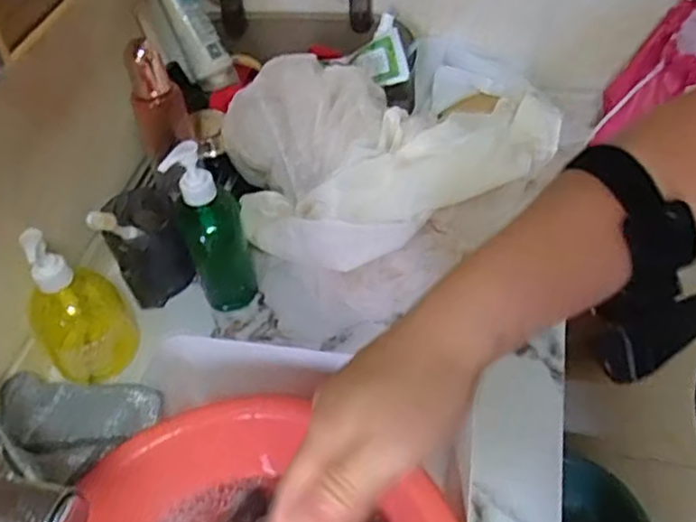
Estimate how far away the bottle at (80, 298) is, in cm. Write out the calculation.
Opposite edges: (21, 234), (120, 375)
True span ≈ 16.3 cm
Span in the image = √((120 - 21)² + (375 - 234)²) = 172 px
Focal length ≈ 700 px
Distance from the camera = focal length · true span / span in the image = 700 · 16.3 / 172 = 66.3 cm
